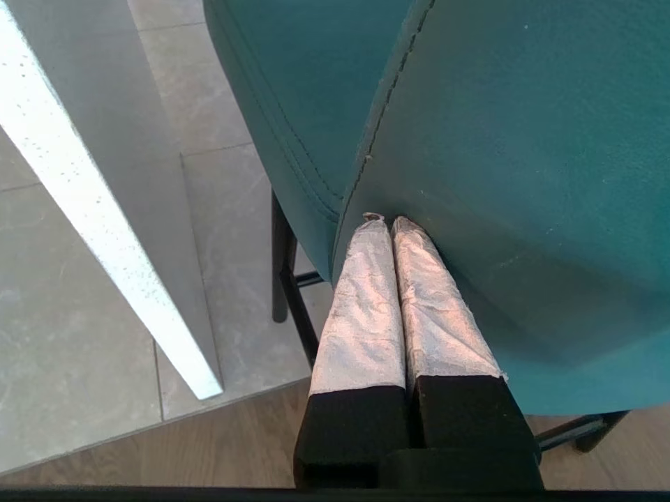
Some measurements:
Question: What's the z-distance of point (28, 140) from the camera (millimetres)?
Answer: 329 millimetres

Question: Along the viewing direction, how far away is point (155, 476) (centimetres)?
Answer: 68.7 centimetres

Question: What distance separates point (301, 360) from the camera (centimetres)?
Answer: 80.6 centimetres

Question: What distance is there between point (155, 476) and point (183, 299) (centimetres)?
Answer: 29.7 centimetres

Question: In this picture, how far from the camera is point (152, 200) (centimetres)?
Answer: 56.4 centimetres

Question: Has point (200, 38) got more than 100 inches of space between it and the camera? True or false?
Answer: False

